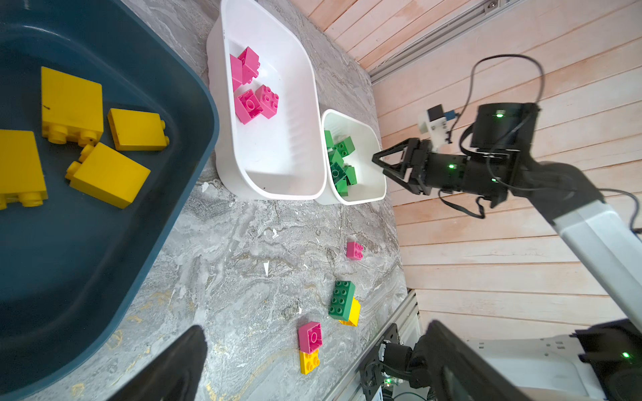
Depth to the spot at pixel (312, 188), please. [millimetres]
Approximately 349 mm.
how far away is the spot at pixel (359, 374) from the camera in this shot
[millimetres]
Approximately 460 mm.
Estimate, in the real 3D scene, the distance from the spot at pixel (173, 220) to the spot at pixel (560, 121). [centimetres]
Approximately 84.4 cm.
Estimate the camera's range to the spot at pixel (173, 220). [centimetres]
Approximately 18.1 cm.
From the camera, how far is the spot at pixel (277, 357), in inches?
Approximately 12.4 in.
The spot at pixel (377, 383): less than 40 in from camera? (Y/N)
Y.
